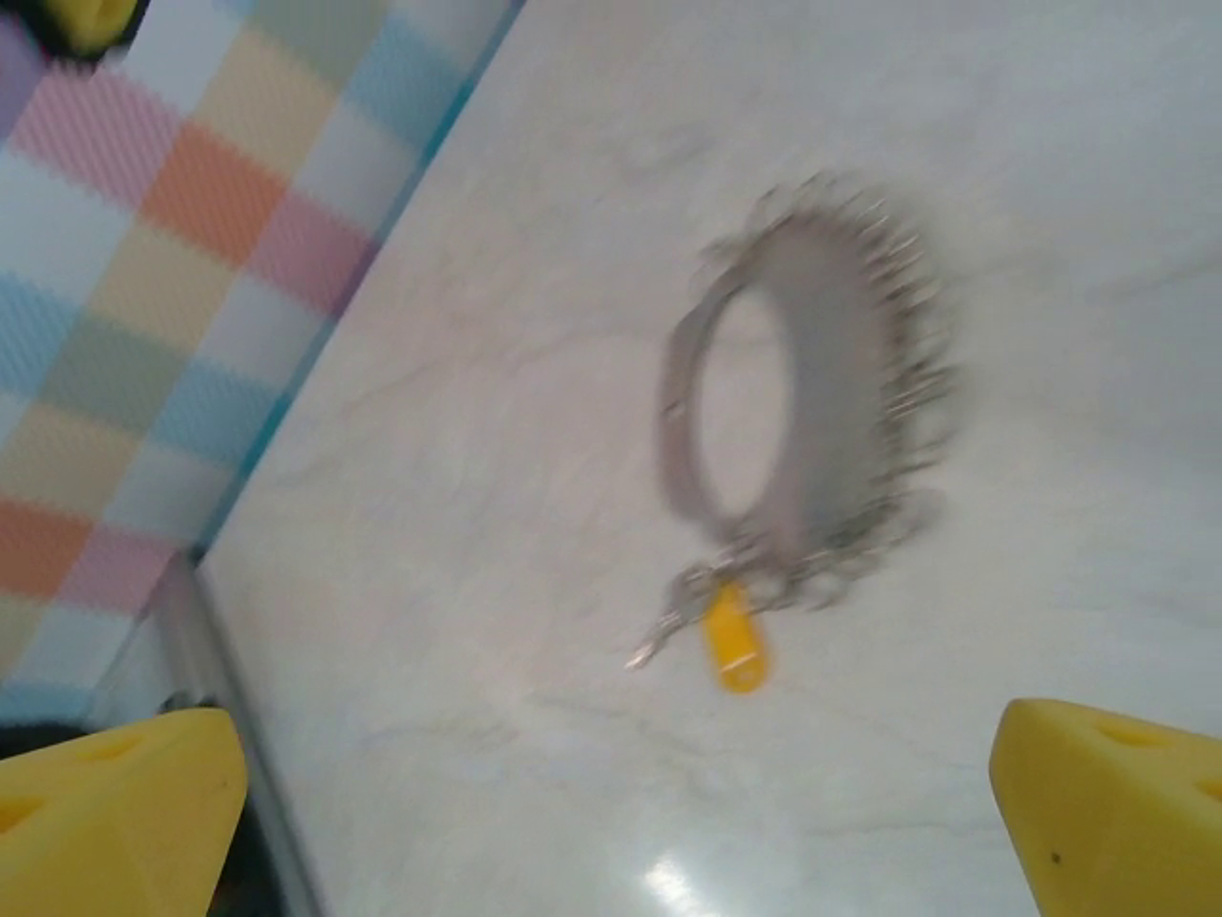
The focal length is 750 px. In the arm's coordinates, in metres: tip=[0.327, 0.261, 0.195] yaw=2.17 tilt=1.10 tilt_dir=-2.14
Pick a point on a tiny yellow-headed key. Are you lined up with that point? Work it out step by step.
Tiny yellow-headed key: at (736, 644)
Spot straight below the gripper: (998, 812)
Gap right in the picture ≈ -0.081 m
Gap up in the picture ≈ 0.064 m
Picture right, in the arm's axes = (cos(yaw), sin(yaw)) = (cos(2.17), sin(2.17)) = (-0.564, 0.826)
Picture up, in the arm's axes = (-sin(yaw), cos(yaw)) = (-0.826, -0.564)
Move = gap right * picture right + gap up * picture up = -0.081 * (-0.564, 0.826) + 0.064 * (-0.826, -0.564) = (-0.007, -0.103) m
Target = tip + move = (0.327, 0.261) + (-0.007, -0.103) = (0.320, 0.158) m
Length of the move = sqrt((-0.007)^2 + (-0.103)^2) = 0.103 m
Lined up (within 0.02 m)? 0.103 >= 0.02, so no
